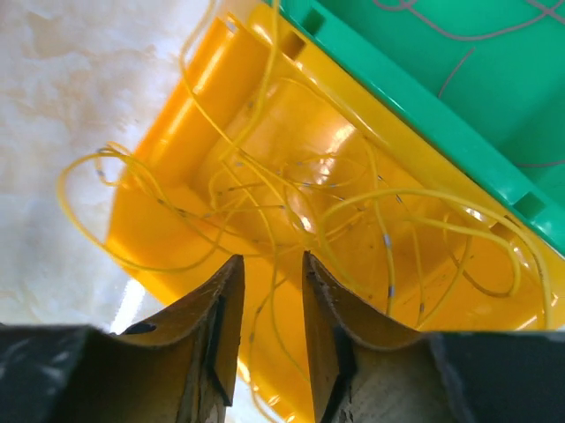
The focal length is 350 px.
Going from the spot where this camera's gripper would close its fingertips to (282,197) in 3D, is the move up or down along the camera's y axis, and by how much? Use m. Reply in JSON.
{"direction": "up", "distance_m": 0.030}

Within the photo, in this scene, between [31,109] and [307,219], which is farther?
[31,109]

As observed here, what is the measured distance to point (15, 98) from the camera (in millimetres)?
247

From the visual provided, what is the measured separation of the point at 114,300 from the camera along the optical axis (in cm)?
26.1

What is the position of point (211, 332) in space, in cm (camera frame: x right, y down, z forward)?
(-1.5, 2.6, 7.5)

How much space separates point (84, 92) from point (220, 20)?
13.0 cm

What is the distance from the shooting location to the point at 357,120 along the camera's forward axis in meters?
0.112

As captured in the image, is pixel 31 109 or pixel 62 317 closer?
pixel 31 109

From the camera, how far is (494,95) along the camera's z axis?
16.5 centimetres

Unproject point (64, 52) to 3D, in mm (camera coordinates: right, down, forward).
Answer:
(-146, -108, 228)

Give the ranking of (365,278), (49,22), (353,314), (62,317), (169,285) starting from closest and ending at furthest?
(353,314) < (169,285) < (365,278) < (49,22) < (62,317)

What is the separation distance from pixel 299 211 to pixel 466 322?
4.14 inches

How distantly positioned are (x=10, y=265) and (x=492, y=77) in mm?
364

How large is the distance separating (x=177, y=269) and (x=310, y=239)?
8.3 cm

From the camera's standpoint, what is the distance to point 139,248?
154mm

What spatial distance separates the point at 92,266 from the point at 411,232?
8.98 inches

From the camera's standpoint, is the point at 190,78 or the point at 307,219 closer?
the point at 190,78

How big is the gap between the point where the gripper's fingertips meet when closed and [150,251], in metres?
0.057

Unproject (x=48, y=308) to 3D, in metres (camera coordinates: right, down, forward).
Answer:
(-0.192, 0.078, 0.282)

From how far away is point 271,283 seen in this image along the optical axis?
196 mm

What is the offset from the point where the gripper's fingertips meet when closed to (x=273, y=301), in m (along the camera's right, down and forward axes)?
(-0.001, 0.027, 0.037)

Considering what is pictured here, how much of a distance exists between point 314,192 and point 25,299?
0.265 metres

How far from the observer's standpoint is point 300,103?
0.622 ft

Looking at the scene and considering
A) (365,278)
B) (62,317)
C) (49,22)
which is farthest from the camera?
(62,317)

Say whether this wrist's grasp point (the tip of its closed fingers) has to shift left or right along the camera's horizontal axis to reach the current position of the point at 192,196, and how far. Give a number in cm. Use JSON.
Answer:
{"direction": "left", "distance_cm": 5.1}

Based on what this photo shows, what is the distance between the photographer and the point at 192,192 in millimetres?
213

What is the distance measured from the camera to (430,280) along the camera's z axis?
183 millimetres
